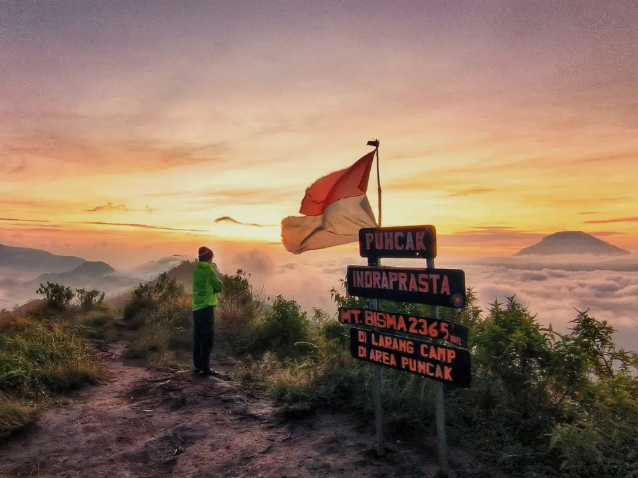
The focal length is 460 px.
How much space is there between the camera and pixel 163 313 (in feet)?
49.4

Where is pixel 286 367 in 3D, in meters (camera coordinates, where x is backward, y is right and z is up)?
(-10.38, -0.74, -2.90)

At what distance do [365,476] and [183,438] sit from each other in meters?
2.98

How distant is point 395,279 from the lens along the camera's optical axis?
6191mm

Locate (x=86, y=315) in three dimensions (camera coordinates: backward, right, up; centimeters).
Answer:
(-1565, -815, -268)

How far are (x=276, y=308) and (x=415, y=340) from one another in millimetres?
7324

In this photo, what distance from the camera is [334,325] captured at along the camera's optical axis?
11.5 m

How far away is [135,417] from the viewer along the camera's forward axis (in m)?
7.76

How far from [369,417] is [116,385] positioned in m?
5.48

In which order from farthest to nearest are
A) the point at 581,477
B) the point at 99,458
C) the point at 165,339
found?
1. the point at 165,339
2. the point at 99,458
3. the point at 581,477

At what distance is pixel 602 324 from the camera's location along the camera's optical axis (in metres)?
6.66

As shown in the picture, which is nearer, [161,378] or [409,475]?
[409,475]

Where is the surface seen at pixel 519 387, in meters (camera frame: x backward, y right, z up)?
(-6.56, 2.72, -2.03)

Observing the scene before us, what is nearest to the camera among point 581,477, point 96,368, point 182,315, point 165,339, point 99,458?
point 581,477

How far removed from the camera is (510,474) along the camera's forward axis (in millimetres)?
5718

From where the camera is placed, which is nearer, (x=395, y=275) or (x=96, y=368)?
(x=395, y=275)

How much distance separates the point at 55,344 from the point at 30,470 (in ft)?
15.5

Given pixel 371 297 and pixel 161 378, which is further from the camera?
pixel 161 378

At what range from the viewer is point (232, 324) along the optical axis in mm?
13818

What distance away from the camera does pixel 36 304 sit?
15486 mm

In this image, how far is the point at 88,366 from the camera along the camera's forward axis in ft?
31.9

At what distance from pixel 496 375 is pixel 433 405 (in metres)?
1.01

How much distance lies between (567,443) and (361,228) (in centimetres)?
376
